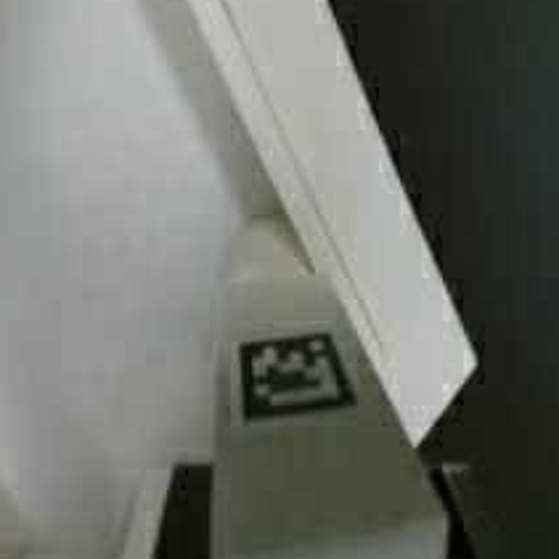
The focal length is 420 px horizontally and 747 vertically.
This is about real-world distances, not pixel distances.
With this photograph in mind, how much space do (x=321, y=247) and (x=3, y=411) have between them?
123 millimetres

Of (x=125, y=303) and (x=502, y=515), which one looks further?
(x=502, y=515)

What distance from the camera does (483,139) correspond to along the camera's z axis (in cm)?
14.6

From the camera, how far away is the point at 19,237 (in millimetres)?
142

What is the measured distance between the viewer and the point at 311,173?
116mm

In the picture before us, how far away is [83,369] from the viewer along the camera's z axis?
152 millimetres

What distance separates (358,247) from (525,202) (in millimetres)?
73

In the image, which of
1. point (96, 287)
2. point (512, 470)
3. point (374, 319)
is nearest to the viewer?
point (374, 319)

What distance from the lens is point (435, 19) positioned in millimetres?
137

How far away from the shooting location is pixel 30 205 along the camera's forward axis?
0.141m

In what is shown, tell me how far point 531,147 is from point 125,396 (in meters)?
0.154

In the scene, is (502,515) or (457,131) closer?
(457,131)

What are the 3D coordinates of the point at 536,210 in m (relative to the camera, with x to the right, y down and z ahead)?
(0.093, -0.014, 0.153)

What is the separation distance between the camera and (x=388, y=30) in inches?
5.40

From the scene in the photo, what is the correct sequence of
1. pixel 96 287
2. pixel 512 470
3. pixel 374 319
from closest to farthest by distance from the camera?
1. pixel 374 319
2. pixel 96 287
3. pixel 512 470

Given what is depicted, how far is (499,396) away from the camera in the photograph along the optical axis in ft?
0.547

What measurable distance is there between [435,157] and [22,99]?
0.138 m

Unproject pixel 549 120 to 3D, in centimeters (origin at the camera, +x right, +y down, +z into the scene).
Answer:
(9.4, -3.1, 14.6)

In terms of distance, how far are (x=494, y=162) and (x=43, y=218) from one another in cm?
15.6

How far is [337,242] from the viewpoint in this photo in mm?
120

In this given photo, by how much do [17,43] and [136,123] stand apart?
0.038 m

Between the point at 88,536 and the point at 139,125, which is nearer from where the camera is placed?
the point at 139,125

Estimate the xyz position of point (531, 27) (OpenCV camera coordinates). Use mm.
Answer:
(84, -47, 139)
